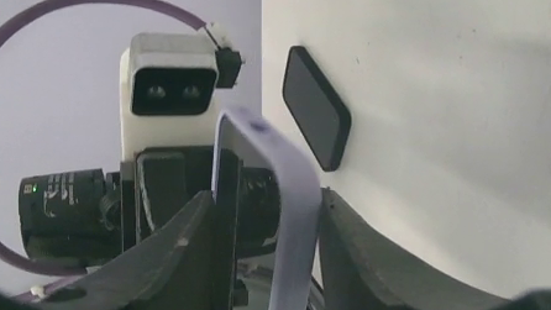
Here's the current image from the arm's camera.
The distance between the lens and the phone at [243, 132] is 6 inches.
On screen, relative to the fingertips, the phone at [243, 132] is higher.
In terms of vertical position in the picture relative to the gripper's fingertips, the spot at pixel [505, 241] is further down.
